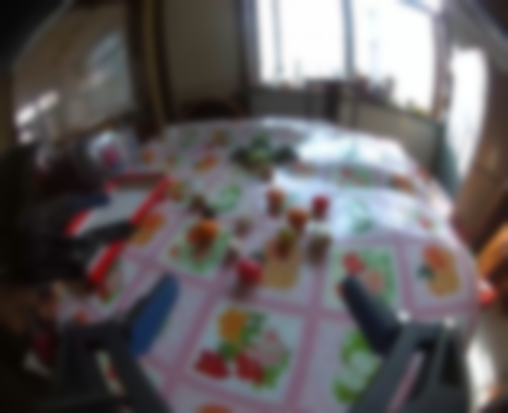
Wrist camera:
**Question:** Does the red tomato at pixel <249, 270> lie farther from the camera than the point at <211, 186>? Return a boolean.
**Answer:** false

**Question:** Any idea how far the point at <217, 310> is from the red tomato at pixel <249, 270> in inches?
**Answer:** 2.5 inches

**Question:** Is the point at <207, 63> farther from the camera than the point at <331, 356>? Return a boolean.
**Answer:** true

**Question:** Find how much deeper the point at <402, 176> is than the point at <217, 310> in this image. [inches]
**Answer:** 6.5 inches

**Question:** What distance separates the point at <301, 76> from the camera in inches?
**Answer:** 52.6 inches

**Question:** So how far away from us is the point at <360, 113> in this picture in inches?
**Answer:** 49.4 inches

